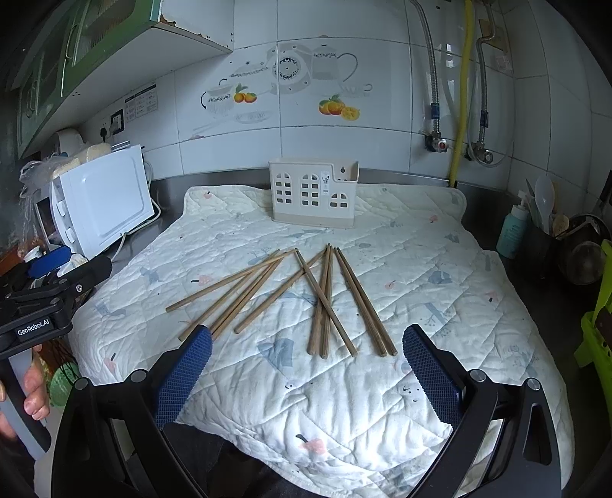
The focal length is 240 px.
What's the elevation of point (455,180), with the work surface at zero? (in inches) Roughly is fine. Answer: 4 inches.
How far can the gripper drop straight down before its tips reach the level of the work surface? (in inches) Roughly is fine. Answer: 5 inches.
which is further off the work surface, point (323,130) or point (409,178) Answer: Point (323,130).
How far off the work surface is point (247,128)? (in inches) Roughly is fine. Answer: 9 inches.
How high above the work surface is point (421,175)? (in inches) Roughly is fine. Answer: 4 inches.
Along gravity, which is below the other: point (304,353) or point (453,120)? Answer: Point (304,353).
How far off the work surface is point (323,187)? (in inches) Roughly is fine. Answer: 3 inches.
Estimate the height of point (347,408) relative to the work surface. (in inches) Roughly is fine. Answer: 0 inches.
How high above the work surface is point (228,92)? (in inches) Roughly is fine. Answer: 13 inches.
